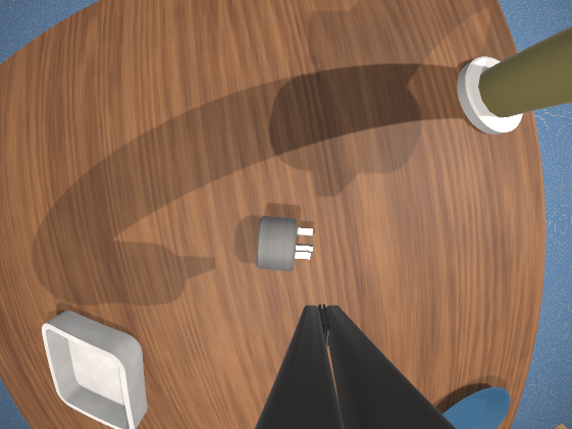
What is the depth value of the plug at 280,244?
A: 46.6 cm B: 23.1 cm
B

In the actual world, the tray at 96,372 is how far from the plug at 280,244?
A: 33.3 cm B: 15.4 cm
A

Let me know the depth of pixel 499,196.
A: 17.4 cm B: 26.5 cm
B

